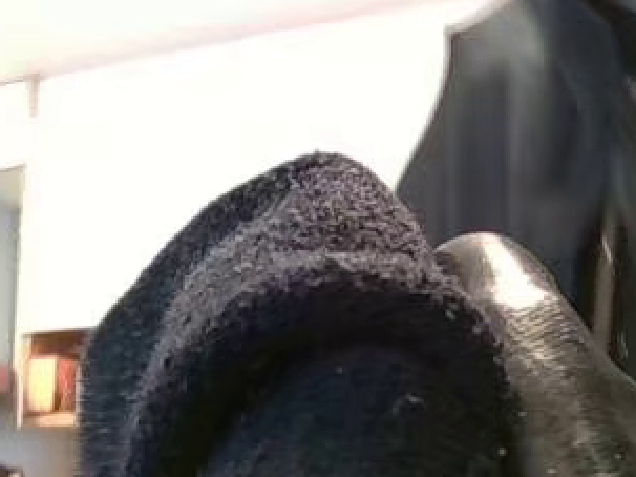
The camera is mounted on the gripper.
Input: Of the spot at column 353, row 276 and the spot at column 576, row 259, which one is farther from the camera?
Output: The spot at column 576, row 259
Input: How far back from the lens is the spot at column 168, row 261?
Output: ~88 mm
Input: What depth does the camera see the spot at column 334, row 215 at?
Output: ~74 mm
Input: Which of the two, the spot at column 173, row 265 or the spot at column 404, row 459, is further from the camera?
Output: The spot at column 173, row 265
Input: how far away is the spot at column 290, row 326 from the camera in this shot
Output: ~60 mm
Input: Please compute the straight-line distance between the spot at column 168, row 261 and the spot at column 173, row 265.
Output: ~1 mm
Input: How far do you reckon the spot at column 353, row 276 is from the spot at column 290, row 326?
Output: ~6 mm
